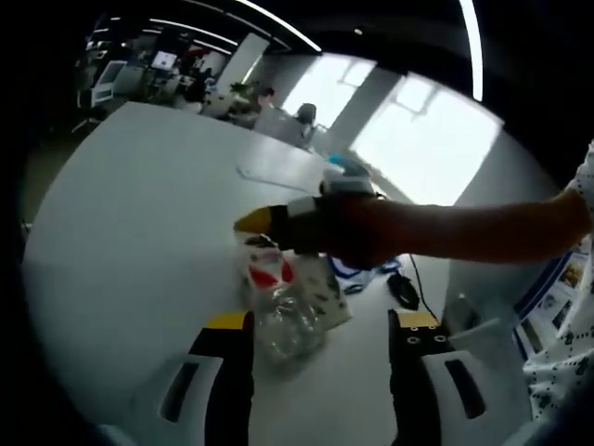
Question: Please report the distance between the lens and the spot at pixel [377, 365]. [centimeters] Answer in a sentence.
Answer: In this image, the depth of the spot at pixel [377, 365] is roughly 22.3 cm.

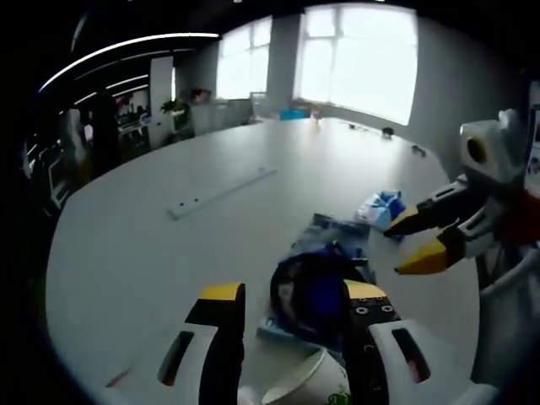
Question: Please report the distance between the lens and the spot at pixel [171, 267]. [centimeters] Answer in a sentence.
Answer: In this image, the depth of the spot at pixel [171, 267] is roughly 20.6 cm.

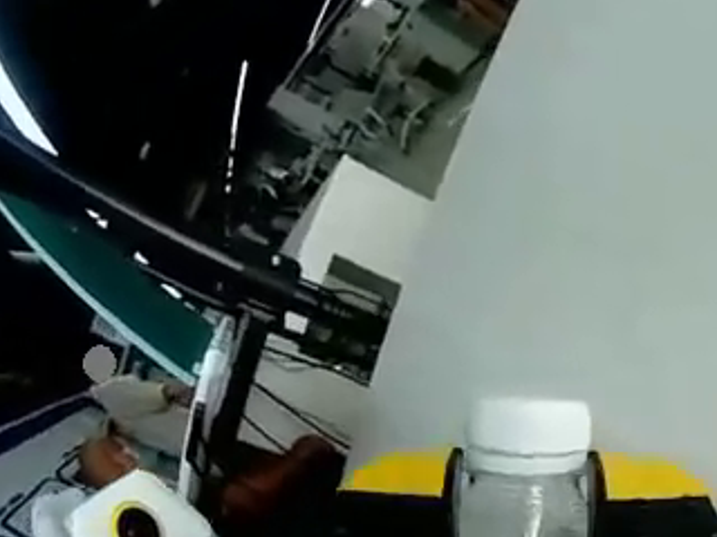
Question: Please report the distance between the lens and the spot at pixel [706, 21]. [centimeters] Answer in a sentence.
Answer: In this image, the depth of the spot at pixel [706, 21] is roughly 18.6 cm.

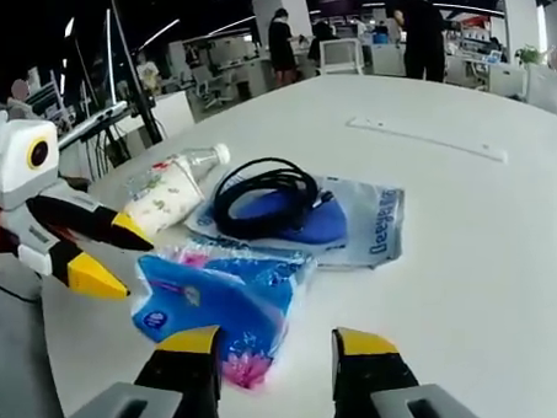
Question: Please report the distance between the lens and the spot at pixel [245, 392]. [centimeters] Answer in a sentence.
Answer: In this image, the depth of the spot at pixel [245, 392] is roughly 13.2 cm.

